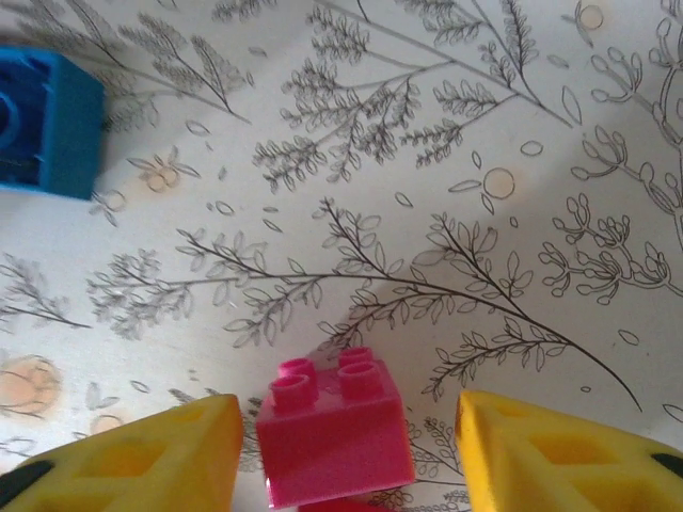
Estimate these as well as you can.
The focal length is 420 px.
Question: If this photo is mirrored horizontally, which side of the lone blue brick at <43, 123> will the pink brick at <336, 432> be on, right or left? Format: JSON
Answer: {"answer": "left"}

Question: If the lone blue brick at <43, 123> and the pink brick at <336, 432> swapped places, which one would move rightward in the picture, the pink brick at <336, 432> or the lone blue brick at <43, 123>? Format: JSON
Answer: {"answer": "the lone blue brick"}

